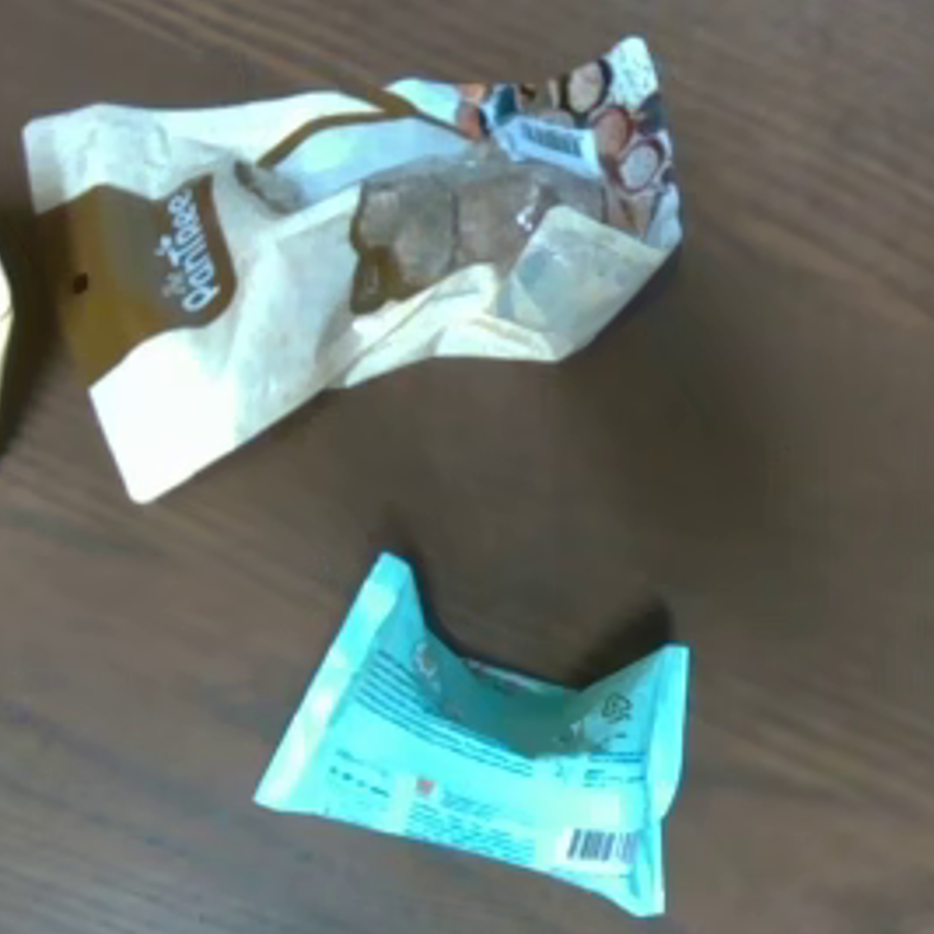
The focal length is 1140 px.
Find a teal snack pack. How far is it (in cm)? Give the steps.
Position in the image: (480, 729)
Edges: (313, 676), (675, 783)
Span in the image = sqrt((675 - 313)^2 + (783 - 676)^2) = 377 px
Real span ≈ 11.6 cm
Distance from the camera = focal length * real span / span in the image = 1140 * 11.6 / 377 = 35.1 cm
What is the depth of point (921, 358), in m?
0.43
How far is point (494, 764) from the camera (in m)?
0.33
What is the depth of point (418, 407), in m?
0.40
